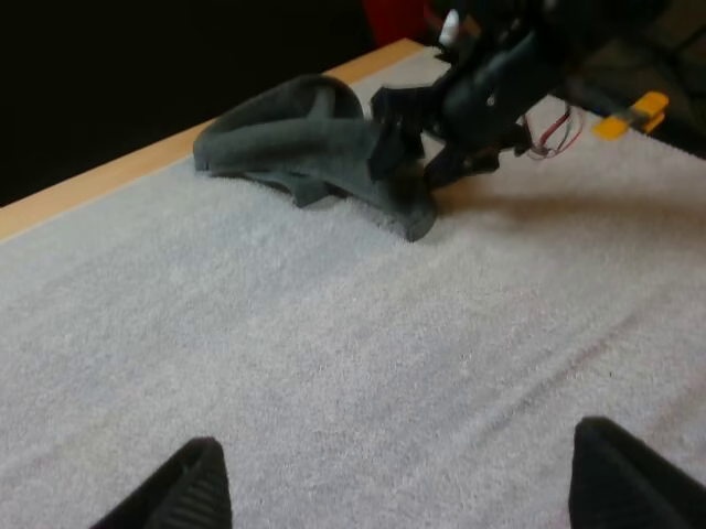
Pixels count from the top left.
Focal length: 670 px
<question>For this photo, is the spot at pixel (71, 471) or the spot at pixel (43, 323) closer to the camera?</question>
<answer>spot at pixel (71, 471)</answer>
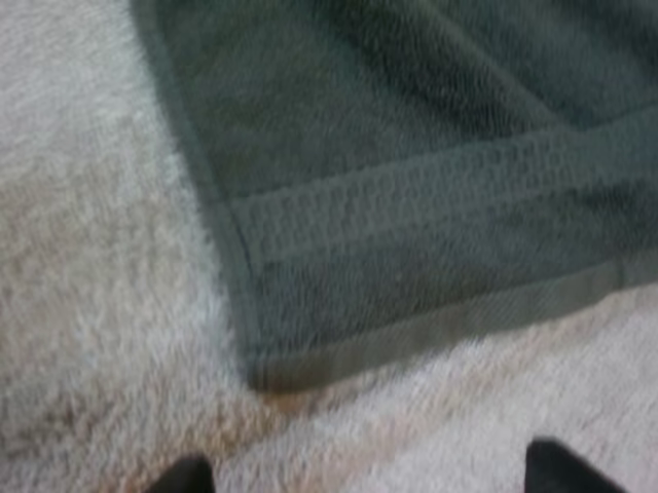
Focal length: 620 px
<question>For this photo, is the spot at pixel (640, 327) or the spot at pixel (153, 468) closer to the camera?</question>
<answer>spot at pixel (153, 468)</answer>
